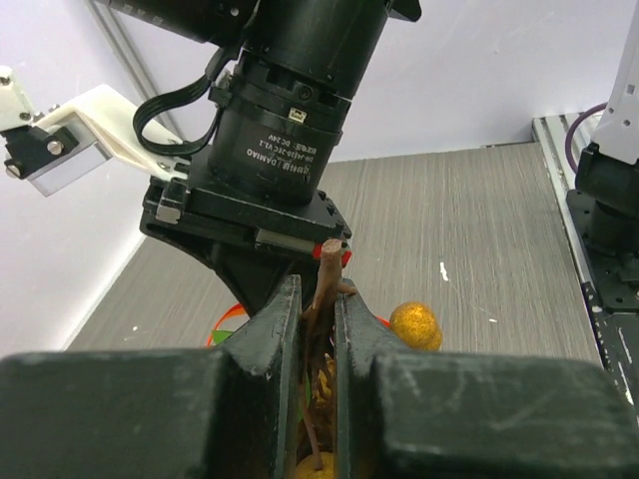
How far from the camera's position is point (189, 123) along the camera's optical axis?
0.847 m

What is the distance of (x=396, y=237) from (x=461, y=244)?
93 mm

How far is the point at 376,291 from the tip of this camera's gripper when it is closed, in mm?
380

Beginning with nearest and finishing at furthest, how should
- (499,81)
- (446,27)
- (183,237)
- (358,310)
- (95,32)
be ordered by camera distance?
(358,310) → (183,237) → (446,27) → (499,81) → (95,32)

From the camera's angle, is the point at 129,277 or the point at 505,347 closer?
the point at 505,347

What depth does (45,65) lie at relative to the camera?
0.617 meters

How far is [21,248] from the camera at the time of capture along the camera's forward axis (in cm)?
57.4

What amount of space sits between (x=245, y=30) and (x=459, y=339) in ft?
1.288

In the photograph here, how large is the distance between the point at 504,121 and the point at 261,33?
2.204ft

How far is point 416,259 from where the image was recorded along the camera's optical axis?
1.762 ft

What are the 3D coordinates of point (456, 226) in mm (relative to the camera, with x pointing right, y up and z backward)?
(198, 22, -563)

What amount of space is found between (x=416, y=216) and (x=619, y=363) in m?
0.308

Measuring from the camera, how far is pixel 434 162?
26.97 inches

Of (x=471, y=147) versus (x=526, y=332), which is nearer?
(x=526, y=332)

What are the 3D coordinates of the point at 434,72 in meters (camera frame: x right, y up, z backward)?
(0.197, 0.290, -0.666)

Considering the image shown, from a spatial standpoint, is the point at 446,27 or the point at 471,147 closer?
the point at 446,27

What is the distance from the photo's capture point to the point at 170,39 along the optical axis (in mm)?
718

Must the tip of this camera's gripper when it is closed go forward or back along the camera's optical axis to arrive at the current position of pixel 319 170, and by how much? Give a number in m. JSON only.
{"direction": "forward", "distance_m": 0.040}

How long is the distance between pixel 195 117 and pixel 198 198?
0.742 meters

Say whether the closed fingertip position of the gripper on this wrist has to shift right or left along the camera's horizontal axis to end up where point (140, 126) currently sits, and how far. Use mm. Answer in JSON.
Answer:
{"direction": "left", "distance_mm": 72}

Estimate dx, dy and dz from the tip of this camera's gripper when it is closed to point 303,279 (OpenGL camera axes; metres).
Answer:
(-0.007, -0.005, -0.074)

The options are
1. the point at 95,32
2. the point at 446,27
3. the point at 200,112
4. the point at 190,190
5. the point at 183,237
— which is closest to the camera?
the point at 190,190

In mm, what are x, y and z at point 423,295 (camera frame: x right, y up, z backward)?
(131, -69, -492)

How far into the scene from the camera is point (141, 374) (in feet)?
0.108

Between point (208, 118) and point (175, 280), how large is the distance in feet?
1.225

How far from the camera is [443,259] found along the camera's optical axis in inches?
20.66

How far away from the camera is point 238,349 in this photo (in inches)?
3.13
